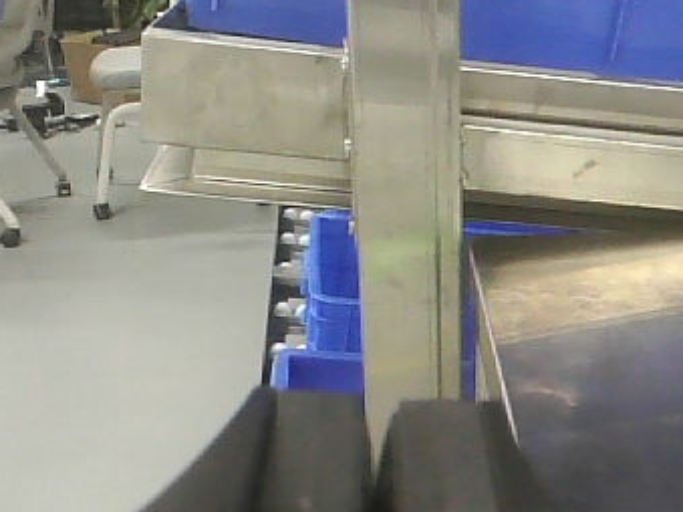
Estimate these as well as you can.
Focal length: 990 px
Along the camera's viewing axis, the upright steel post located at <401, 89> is 56.3 centimeters out.
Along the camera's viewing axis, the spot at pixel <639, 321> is 50.1 centimeters out.
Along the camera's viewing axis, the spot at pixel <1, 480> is 159.5 centimeters out.
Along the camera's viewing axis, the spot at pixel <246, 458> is 9.7 centimeters out.
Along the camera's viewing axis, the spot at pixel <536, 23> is 70.5 centimeters out.
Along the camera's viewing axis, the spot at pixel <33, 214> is 276.7 centimeters out.
